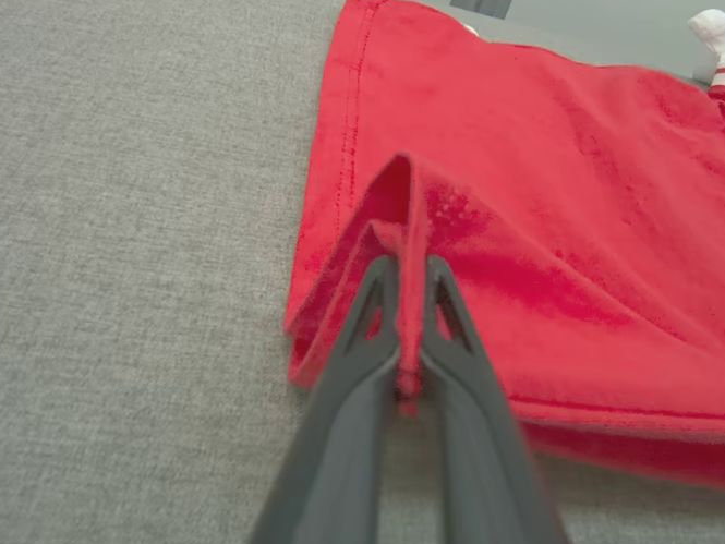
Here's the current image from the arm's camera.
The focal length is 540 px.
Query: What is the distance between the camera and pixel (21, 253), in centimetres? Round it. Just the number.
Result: 15
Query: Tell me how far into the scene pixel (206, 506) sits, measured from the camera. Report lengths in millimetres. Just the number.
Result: 126
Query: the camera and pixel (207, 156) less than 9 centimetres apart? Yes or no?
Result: No
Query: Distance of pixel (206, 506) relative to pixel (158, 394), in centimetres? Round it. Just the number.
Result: 3
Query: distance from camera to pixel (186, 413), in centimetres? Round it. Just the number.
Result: 14
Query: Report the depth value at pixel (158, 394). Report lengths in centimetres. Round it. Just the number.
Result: 14
